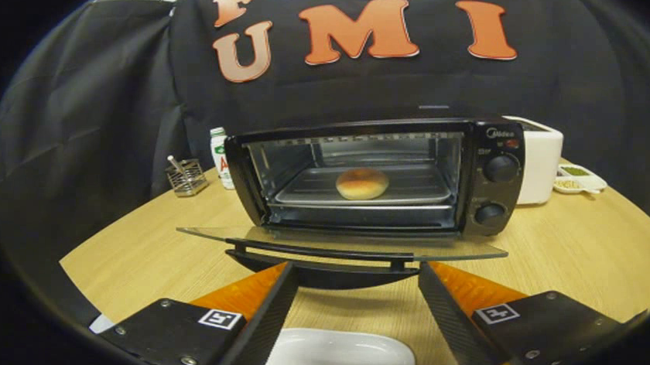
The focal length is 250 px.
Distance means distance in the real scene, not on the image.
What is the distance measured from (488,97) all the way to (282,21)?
2.561 feet

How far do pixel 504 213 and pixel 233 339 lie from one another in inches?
11.73

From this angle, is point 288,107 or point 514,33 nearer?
point 514,33

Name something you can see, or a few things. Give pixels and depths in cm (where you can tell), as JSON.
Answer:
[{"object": "open door", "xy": [340, 244]}, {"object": "oven", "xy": [378, 175], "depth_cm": 35.2}, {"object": "white appliance", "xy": [542, 157], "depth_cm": 28.1}, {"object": "wire holder", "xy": [188, 175]}, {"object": "tray", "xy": [317, 187], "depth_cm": 39.2}, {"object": "worktop", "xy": [579, 246]}]

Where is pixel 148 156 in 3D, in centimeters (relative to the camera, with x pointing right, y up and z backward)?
(-86.0, 12.9, -97.2)

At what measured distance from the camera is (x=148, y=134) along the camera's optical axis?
0.945 metres

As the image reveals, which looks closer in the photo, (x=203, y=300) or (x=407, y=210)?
(x=203, y=300)

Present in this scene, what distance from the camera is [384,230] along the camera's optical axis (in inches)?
12.55

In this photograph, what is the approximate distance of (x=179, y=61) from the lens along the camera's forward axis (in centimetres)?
92.4

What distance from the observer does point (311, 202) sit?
35.1 centimetres

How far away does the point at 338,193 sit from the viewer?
0.360m

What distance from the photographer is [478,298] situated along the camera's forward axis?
8.5cm

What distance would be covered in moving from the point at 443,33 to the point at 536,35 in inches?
13.62

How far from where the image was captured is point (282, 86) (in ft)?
2.794

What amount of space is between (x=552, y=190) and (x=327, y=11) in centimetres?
87.6

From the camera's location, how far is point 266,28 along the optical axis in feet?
2.428

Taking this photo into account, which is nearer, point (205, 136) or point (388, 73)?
point (388, 73)

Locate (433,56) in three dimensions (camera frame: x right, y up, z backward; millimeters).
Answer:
(326, 450, -626)
